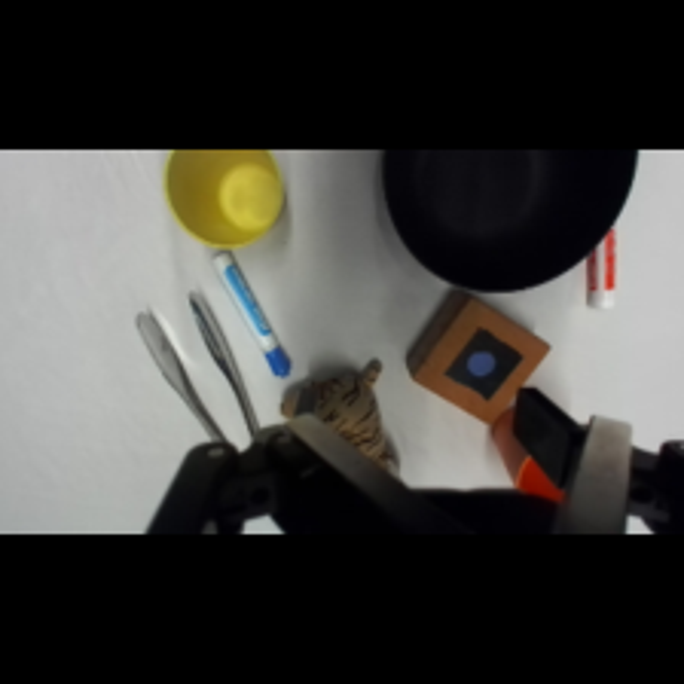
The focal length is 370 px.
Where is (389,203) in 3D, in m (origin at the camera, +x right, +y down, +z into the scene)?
(0.033, -0.102, 0.262)

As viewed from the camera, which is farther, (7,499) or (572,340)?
(7,499)

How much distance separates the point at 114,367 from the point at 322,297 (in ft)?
0.70

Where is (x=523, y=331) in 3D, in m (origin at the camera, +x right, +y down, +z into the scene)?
(0.153, -0.013, 0.312)

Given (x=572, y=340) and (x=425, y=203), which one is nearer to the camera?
(x=425, y=203)

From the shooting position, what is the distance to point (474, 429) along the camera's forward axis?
0.38 metres

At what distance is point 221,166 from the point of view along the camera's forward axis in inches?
11.49

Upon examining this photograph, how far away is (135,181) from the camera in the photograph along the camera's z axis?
0.32m

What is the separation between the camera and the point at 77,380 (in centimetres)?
36.4

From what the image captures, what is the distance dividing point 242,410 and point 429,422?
0.615 feet

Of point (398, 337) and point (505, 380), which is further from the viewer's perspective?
point (398, 337)

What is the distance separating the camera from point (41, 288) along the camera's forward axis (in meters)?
0.34

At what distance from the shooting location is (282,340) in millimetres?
352

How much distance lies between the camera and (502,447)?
33.3 centimetres

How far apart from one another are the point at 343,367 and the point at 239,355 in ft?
0.33

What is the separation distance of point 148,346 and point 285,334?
11.9cm

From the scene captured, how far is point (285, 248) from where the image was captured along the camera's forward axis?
12.97 inches

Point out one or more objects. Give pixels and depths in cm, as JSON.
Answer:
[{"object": "red-and-white marker", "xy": [603, 273], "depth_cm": 31.9}, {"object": "tiger", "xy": [346, 407], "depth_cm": 32.2}, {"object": "black bowl", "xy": [508, 212], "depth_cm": 31.9}, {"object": "yellow cup", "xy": [224, 193], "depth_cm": 31.3}, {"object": "blue-and-white marker", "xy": [251, 312], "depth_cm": 33.0}]
